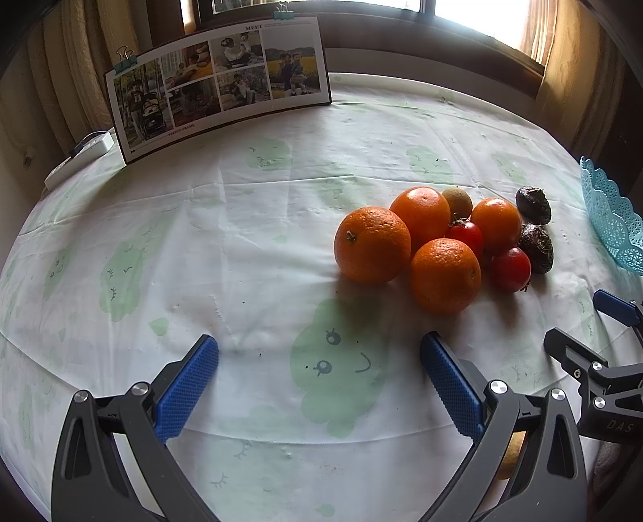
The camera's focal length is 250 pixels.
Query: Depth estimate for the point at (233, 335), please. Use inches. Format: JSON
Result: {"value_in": 4.5}
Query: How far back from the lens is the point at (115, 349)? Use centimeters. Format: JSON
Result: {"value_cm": 10.6}
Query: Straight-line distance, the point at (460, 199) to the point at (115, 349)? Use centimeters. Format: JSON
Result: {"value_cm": 23.8}
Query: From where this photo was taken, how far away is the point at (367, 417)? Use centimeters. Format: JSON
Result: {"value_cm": 9.2}
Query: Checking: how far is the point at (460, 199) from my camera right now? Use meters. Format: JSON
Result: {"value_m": 0.139}
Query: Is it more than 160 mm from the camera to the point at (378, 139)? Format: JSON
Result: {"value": true}
